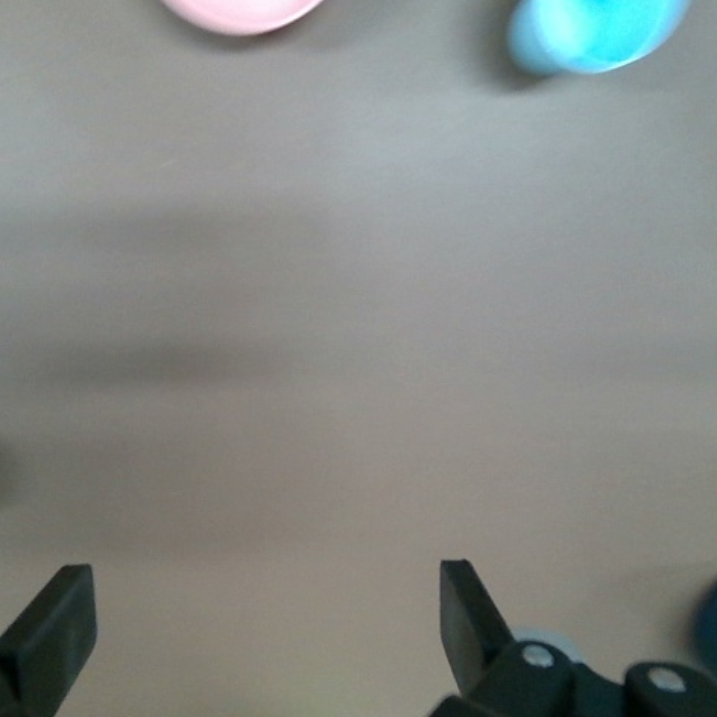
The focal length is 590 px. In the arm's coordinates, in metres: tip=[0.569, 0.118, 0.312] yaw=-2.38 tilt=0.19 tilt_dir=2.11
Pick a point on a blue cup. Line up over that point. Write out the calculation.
Blue cup: pixel (576, 34)
Spot straight below the gripper: (308, 313)
Offset right in the image ≈ 0.185 m
Offset up in the image ≈ 0.197 m
Image right, in the arm's axes = (cos(yaw), sin(yaw)) = (cos(-2.38), sin(-2.38)) = (-0.724, -0.690)
Image up, in the arm's axes = (-sin(yaw), cos(yaw)) = (0.690, -0.724)
Move = offset right × image right + offset up × image up = 0.185 × (-0.724, -0.690) + 0.197 × (0.690, -0.724) = (0.002, -0.270) m
Target = tip + move = (0.569, 0.118) + (0.002, -0.270) = (0.571, -0.152) m
Distance to move = √(0.002² + (-0.270)²) = 0.270 m
Lined up before moving (within 0.02 m)? 0.270 ≥ 0.02, so no
